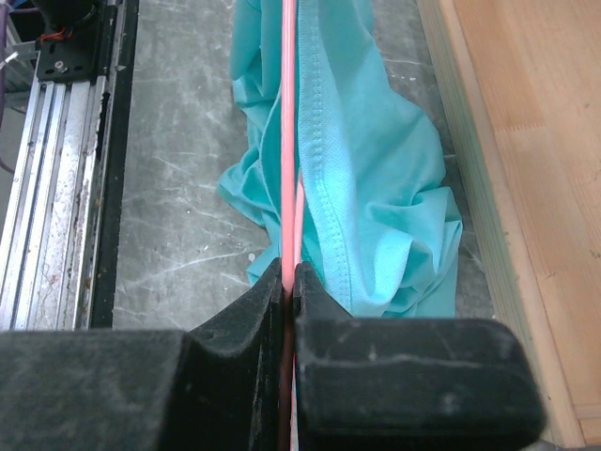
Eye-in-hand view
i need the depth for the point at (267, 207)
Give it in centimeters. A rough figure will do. 33 centimeters
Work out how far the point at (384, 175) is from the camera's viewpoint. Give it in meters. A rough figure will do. 0.29 meters
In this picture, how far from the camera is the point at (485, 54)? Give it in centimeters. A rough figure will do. 41 centimeters
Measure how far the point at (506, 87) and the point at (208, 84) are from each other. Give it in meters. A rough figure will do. 0.33 meters
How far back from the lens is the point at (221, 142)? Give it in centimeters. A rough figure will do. 40 centimeters
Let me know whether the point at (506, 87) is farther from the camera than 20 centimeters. yes
